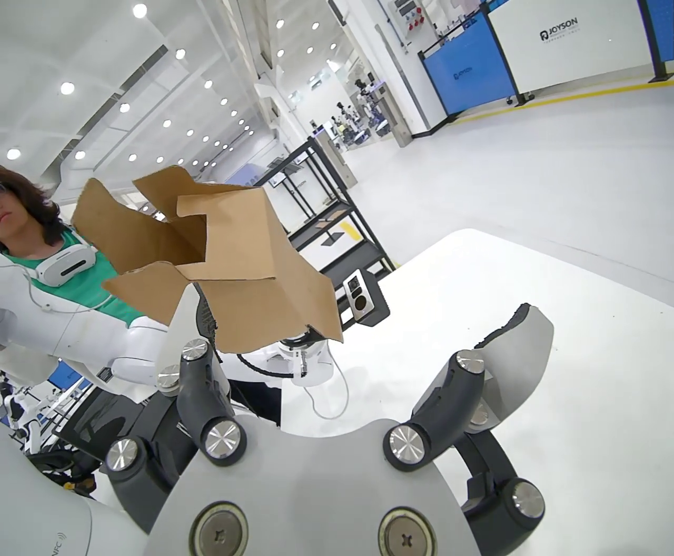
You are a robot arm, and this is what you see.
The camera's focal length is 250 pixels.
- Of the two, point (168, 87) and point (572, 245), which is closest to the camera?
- Point (572, 245)
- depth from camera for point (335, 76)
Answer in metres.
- 4.66m
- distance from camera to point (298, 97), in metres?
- 4.98m
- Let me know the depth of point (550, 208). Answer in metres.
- 1.34m
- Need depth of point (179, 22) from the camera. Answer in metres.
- 3.25m
